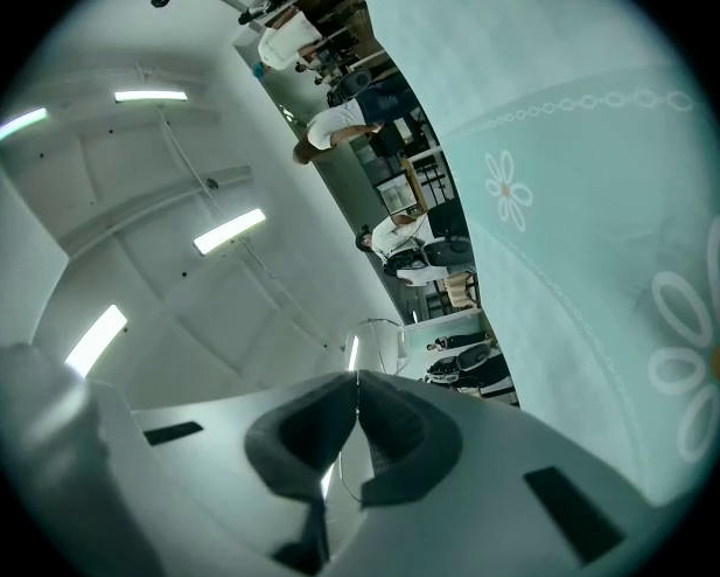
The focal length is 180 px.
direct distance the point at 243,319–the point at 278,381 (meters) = 1.244
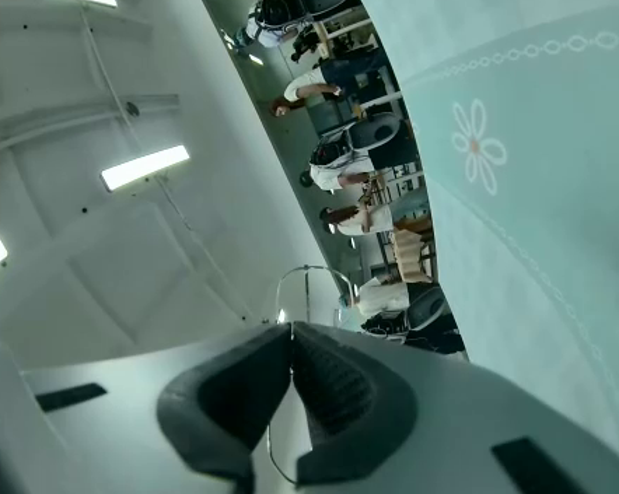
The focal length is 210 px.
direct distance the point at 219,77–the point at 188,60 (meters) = 0.722
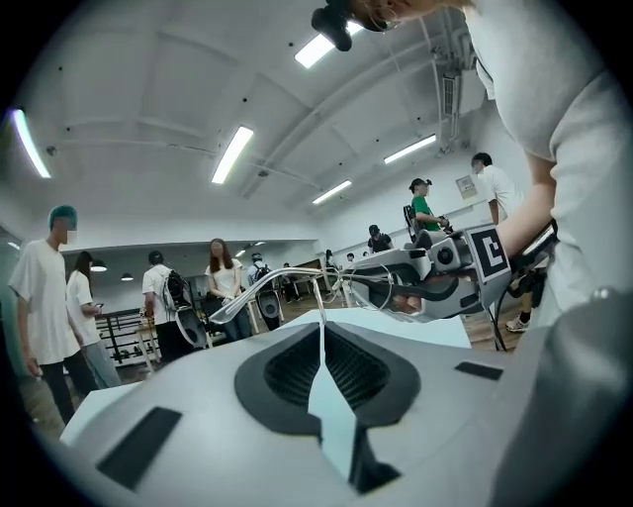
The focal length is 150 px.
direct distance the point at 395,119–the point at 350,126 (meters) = 1.054
